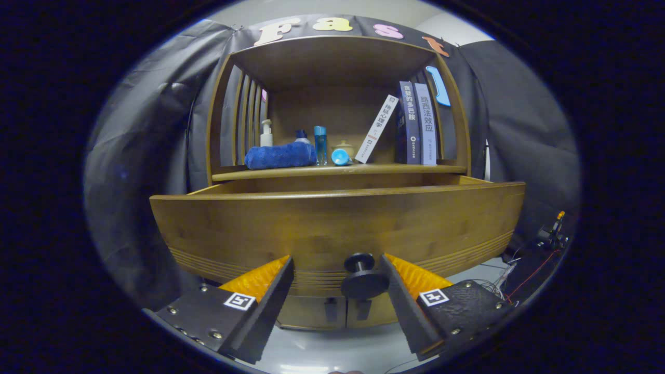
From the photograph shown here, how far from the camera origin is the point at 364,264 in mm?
140

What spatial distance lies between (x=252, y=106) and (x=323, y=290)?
562 millimetres

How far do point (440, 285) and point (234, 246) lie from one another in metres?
0.18

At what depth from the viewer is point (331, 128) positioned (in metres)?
0.59

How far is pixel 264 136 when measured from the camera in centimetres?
49.0

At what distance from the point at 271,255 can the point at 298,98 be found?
2.115 feet

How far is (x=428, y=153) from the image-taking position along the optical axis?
35.1 cm

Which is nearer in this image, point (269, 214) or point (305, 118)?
point (269, 214)

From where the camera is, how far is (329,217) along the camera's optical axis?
135 millimetres

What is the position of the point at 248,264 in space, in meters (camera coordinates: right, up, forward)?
(-0.092, -0.084, 0.146)

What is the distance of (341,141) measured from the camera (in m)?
0.60

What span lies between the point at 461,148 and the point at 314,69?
504mm

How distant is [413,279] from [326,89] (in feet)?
2.33

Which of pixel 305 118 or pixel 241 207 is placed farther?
pixel 305 118

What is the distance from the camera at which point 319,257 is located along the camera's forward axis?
5.70 inches

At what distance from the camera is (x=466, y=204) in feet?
0.46

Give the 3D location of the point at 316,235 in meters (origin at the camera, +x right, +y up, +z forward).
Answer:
(-0.017, -0.040, 0.139)

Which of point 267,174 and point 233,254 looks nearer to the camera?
point 233,254

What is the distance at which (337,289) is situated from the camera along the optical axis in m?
0.15

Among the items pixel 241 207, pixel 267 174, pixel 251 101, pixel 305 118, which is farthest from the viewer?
pixel 305 118

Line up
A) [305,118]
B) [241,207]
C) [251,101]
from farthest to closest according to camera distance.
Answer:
[305,118]
[251,101]
[241,207]

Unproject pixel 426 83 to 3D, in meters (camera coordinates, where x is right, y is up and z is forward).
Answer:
(0.267, 0.380, 0.349)

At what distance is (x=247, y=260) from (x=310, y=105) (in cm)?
62.6
